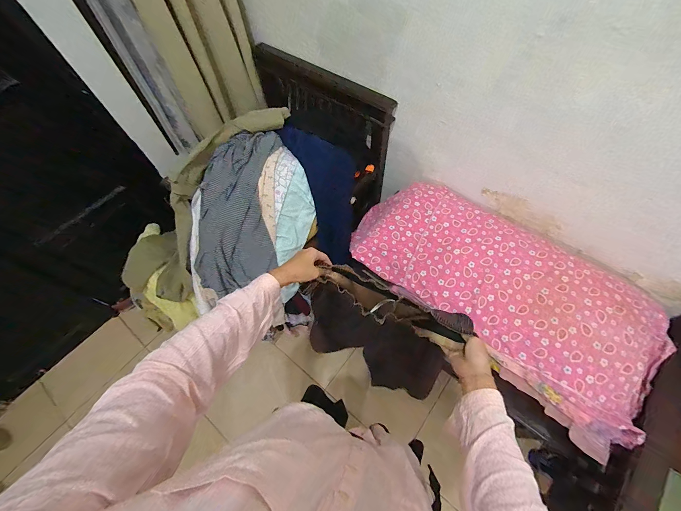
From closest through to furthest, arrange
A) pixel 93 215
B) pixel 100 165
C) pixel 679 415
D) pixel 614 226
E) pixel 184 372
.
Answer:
pixel 184 372 < pixel 679 415 < pixel 614 226 < pixel 100 165 < pixel 93 215

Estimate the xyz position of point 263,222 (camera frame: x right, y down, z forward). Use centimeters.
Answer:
(-22.4, -9.6, 85.3)

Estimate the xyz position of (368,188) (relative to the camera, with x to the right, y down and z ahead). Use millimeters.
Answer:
(113, -268, 1167)

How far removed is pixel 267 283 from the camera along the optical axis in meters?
0.47

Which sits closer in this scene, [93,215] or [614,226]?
[614,226]

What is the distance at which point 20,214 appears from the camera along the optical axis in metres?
0.95

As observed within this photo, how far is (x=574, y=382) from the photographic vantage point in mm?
713

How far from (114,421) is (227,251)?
2.030 feet

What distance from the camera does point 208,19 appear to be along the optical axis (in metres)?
0.98

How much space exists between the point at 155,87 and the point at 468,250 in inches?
48.02

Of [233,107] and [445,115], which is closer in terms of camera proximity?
[445,115]

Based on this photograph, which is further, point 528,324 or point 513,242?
point 513,242

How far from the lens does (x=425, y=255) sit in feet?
3.00

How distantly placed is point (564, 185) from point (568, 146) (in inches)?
4.82

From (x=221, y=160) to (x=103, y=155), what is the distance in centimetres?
52.2

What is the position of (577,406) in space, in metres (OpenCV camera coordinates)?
(0.574, 0.365, 0.709)

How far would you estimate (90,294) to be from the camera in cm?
143.5

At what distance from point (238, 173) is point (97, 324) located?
1306mm

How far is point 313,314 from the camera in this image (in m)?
1.28

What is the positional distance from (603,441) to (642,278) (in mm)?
482

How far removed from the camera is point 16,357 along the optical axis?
1.31m

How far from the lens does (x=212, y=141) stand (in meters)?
0.90

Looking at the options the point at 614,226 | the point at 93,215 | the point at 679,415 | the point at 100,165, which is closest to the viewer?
the point at 679,415
